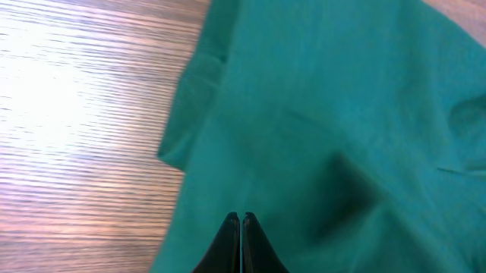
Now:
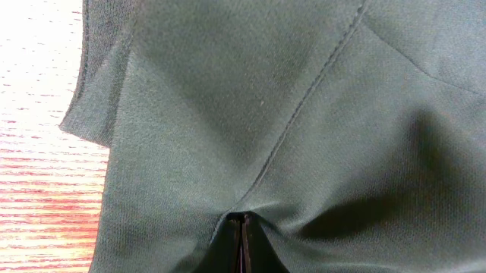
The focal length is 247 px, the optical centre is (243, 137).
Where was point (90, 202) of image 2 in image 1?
[157, 200]
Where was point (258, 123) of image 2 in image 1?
[250, 157]
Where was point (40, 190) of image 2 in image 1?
[132, 193]
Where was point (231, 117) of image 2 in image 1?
[236, 154]
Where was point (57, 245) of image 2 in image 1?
[135, 226]
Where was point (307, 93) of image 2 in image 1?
[277, 142]
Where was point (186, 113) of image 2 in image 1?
[212, 152]
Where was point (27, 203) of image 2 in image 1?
[124, 200]
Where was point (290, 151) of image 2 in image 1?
[268, 173]
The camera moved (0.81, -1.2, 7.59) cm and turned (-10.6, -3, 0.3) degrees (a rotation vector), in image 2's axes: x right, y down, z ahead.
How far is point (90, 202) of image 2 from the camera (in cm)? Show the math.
In image 1: (157, 200)
Lens distortion: small
Corrected for the turn = (157, 200) rotated by (10.6, 3, -0.3) degrees = (174, 153)
Shift in x = 174 - 90 = 84 px
Pixels from centre = 174 - 243 = -69 px
Depth = (focal length * move right - pixels from centre * move ahead) / shift = (247 * 0.81 - (-69) * 7.59) / 84 = (200.07 - (-523.71)) / 84 = 723.78 / 84 = 8.6 cm
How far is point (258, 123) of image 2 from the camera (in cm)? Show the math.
In image 1: (250, 157)
Lens distortion: small
Corrected for the turn = (250, 157) rotated by (10.6, 3, -0.3) degrees = (263, 111)
Shift in y = 111 - 123 = -12 px
Pixels from centre = 111 - 137 = -26 px
Depth = (focal length * move down - pixels from centre * move ahead) / shift = (247 * (-1.2) - (-26) * 7.59) / (-12) = (-296.4 - (-197.34)) / (-12) = -99.06 / (-12) = 8.3 cm
